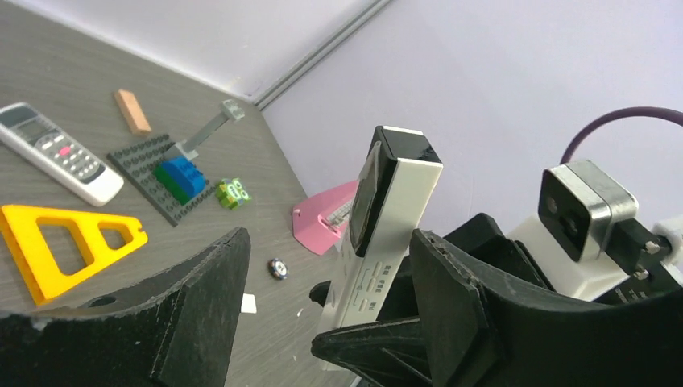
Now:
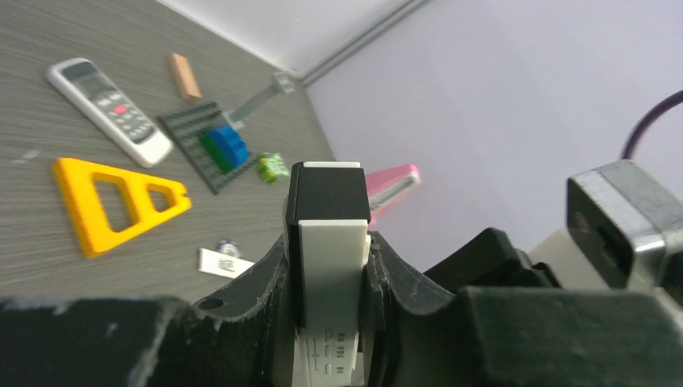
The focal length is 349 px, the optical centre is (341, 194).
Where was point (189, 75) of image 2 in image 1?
[137, 109]
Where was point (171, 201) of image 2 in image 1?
[126, 237]
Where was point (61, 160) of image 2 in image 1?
[3, 209]
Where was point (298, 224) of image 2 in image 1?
moved
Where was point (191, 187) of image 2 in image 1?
[147, 221]
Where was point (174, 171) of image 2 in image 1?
[127, 207]
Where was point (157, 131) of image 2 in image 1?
[106, 169]
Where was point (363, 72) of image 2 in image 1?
[316, 92]
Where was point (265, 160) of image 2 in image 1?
[224, 187]
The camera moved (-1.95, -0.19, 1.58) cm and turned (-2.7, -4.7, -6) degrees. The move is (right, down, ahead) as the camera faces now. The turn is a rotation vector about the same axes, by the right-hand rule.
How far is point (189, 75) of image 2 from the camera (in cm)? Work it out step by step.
Same point in image 1: (137, 109)
Lens distortion: small
Corrected for the turn = (137, 109) rotated by (2.7, 4.7, 6) degrees = (182, 76)
Disparity in x = 182 - 189 = -7 px, too small to triangulate
Estimated depth ≈ 53.6 cm
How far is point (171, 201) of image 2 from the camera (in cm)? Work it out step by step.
Same point in image 1: (126, 237)
Lens distortion: small
Corrected for the turn = (126, 237) rotated by (2.7, 4.7, 6) degrees = (162, 199)
Disparity in x = 162 - 171 = -9 px, too small to triangulate
Estimated depth ≈ 41.0 cm
